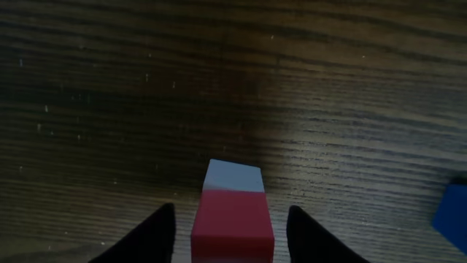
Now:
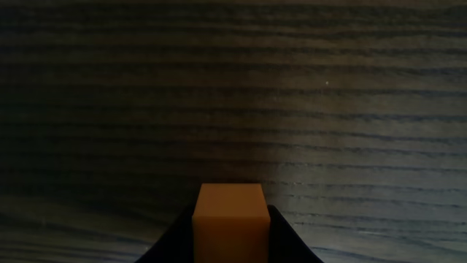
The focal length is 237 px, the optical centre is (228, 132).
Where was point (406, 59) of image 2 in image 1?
out of view
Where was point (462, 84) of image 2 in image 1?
out of view
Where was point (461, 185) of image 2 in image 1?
out of view
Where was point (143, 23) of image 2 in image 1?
out of view
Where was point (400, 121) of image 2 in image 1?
out of view
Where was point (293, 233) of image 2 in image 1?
on the gripper
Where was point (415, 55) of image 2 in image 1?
out of view
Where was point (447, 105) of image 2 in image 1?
out of view
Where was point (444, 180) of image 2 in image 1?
out of view
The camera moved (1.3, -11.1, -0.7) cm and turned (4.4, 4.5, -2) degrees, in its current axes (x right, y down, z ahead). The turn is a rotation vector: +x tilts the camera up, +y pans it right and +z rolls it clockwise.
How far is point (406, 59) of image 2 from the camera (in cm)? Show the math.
In image 1: out of view, so can't triangulate
Depth by eye: about 10.1 cm
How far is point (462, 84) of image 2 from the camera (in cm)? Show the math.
In image 1: out of view, so can't triangulate
Depth by eye: about 10.4 cm
